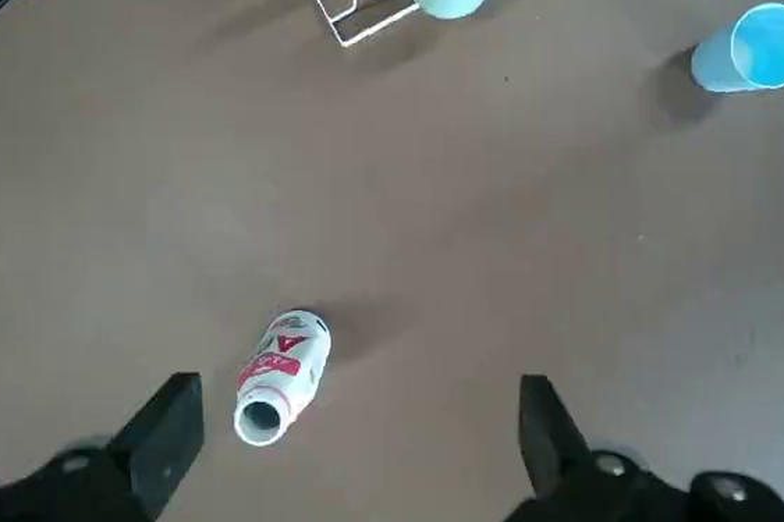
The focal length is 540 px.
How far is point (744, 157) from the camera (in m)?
0.58
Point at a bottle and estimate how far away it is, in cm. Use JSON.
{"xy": [280, 372], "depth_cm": 42.1}
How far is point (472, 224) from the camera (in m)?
0.57
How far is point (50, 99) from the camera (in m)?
0.55
